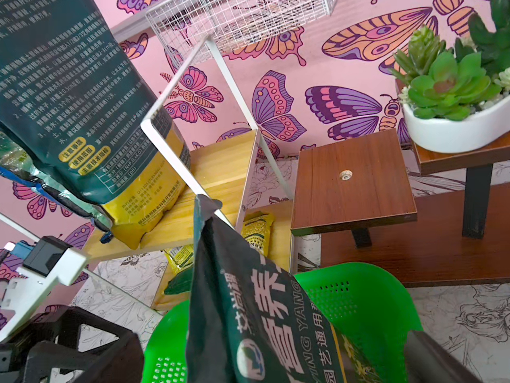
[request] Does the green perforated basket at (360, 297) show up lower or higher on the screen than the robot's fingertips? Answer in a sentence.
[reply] In the picture, the green perforated basket at (360, 297) appears higher than the robot's fingertips.
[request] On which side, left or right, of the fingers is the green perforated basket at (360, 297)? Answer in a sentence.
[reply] It's right for the green perforated basket at (360, 297).
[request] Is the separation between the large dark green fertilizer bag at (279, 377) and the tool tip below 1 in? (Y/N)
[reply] N
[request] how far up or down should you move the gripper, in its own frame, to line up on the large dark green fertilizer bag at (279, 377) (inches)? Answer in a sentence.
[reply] It's 2.3 in down in the gripper's frame.
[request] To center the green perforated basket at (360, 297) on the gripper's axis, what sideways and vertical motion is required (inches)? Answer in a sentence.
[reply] The gripper should go 4.5 in right and 7.6 in down.
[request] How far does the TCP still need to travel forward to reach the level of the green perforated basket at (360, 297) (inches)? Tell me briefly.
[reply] About 8.3 in along the axis.
